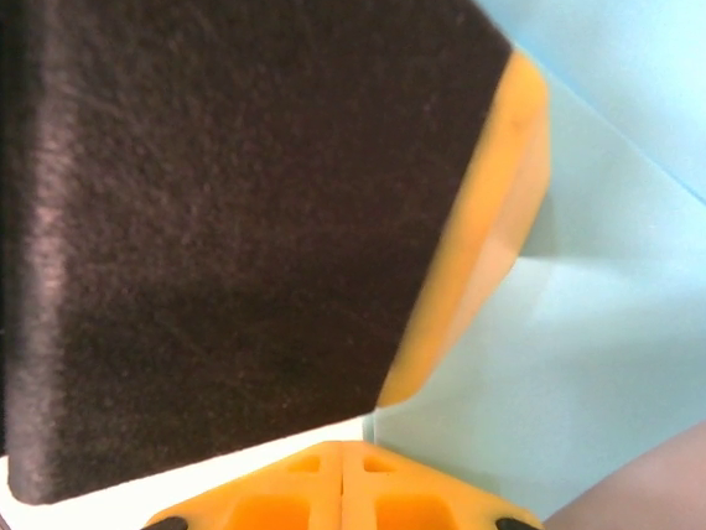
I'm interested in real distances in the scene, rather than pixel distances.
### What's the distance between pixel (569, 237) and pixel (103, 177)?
0.066 meters

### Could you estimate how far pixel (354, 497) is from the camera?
0.068 meters

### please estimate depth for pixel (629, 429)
0.073 meters

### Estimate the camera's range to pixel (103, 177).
0.032 meters

